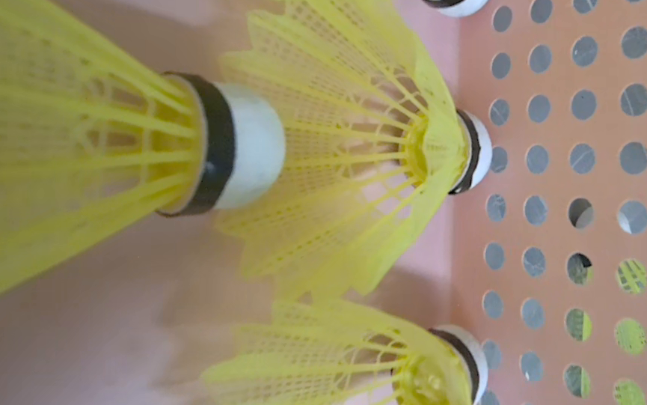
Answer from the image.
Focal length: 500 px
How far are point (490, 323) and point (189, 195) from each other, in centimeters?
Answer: It comes to 10.2 cm.
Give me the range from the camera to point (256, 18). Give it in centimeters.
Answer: 12.9 cm.
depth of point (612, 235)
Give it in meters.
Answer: Looks like 0.123 m.
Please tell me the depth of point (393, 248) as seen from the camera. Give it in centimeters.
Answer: 12.7 cm or so.
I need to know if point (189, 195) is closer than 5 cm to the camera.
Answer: no
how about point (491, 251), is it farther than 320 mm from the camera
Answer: no
